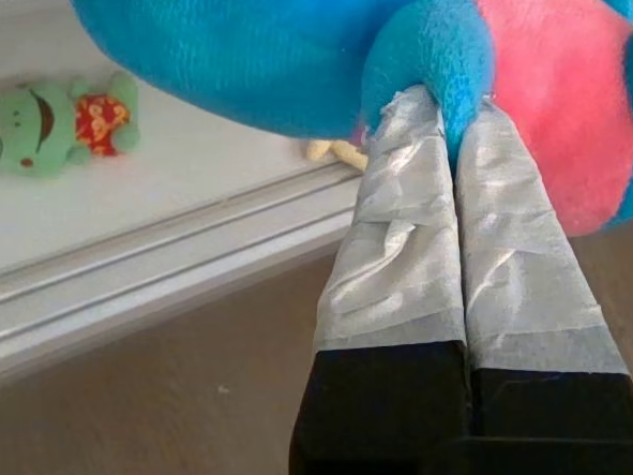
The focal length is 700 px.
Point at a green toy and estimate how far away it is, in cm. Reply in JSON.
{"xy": [58, 123], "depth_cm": 83.2}
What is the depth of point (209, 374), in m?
0.885
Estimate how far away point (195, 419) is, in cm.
85.4
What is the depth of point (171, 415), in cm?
84.9
